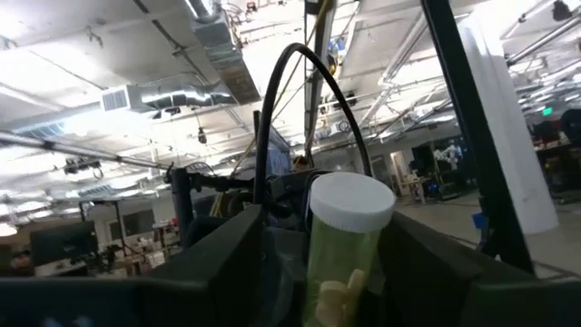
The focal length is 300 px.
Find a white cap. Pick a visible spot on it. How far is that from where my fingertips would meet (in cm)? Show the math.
Where the fingertips would meet: pixel (320, 217), depth: about 11.0 cm
White cap: pixel (351, 198), depth: about 9.0 cm
Ahead = object depth - fingertip depth = 9.0 - 11.0 = -2.0 cm
Right of the fingertips: about 0.8 cm
Down from the fingertips: about -0.9 cm
Total distance = sqrt(ahead^2 + right^2 + down^2) = sqrt((-2.0)^2 + 0.8^2 + (-0.9)^2) = 2.3 cm
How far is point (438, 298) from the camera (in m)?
0.07
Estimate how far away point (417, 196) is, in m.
5.38
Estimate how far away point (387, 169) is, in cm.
551.0
